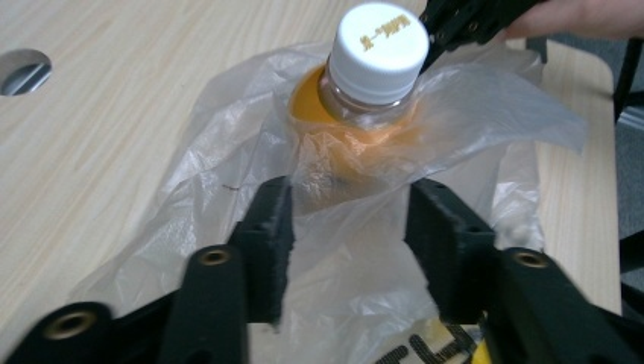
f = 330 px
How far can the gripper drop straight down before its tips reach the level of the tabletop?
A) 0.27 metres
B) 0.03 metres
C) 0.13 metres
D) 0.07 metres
C)

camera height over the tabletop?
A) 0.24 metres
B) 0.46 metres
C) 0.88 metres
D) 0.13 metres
A)

